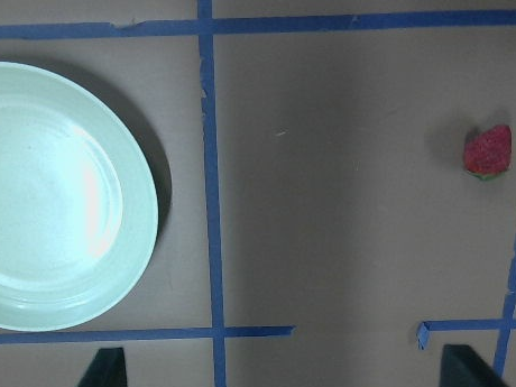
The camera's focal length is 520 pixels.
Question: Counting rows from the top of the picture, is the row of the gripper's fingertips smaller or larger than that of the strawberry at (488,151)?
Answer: larger

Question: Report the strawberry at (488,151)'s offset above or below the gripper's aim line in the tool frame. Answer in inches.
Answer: 2.0 up

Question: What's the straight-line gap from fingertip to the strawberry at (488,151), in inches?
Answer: 10.4

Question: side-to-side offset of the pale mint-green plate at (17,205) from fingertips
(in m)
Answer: 0.185 to the left

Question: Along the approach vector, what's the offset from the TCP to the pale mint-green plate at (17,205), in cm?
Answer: 23.2

